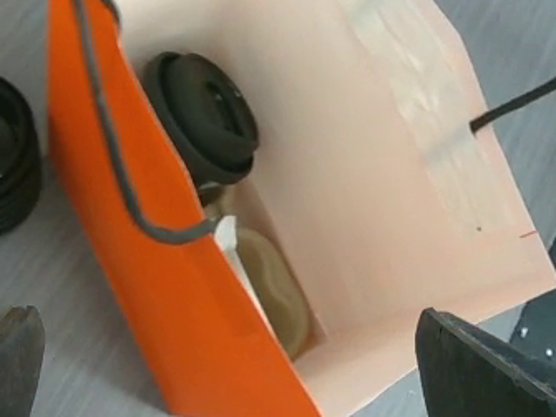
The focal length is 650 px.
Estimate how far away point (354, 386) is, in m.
0.230
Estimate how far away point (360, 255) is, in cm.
37.8
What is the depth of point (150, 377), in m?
0.457
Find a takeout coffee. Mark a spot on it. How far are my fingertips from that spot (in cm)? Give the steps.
Where the fingertips would meet: pixel (227, 321), depth: about 14.9 cm
Takeout coffee: pixel (201, 115), depth: about 36.6 cm
Forward = object depth - fingertip depth = 36.6 - 14.9 = 21.7 cm
Right of the fingertips: about -1.9 cm
Down from the fingertips: about -8.8 cm
Distance = sqrt(forward^2 + right^2 + down^2) = sqrt(21.7^2 + (-1.9)^2 + (-8.8)^2) = 23.5 cm
